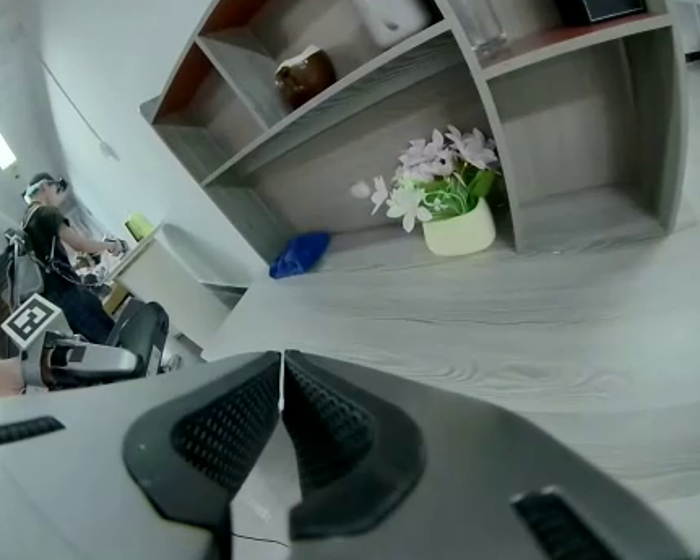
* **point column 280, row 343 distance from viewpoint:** 50.3 centimeters
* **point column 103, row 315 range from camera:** 95.5 centimeters
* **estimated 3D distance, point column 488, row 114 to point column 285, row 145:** 41.9 centimeters
